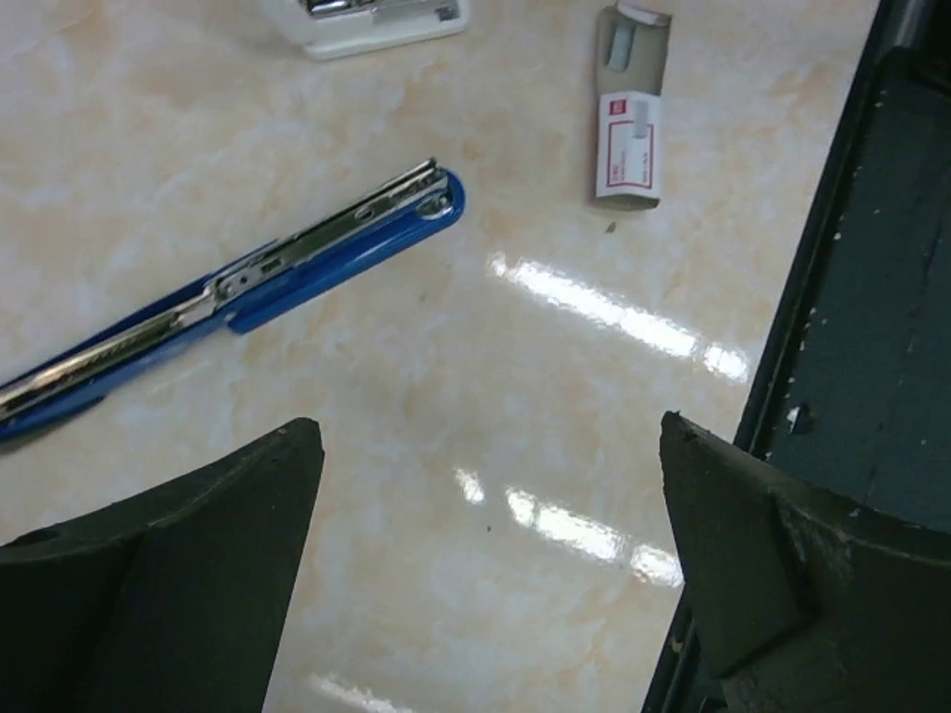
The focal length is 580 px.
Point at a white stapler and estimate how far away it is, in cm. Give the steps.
Position in the image: (332, 28)
Edge pixels: (280, 29), (461, 29)
Size in pixels = 461 - 280 = 181 px
Actual size ≈ 10.8 cm
Depth = focal length * actual size / size in pixels = 580 * 10.8 / 181 = 34.6 cm
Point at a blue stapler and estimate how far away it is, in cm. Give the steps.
Position in the image: (286, 274)
Edge pixels: (211, 274), (241, 333)
Size in pixels = sqrt((241 - 211)^2 + (333 - 274)^2) = 66 px
Actual size ≈ 3.6 cm
Depth = focal length * actual size / size in pixels = 580 * 3.6 / 66 = 31.6 cm
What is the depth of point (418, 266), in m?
0.33
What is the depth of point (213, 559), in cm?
9.3
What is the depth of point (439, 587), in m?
0.30
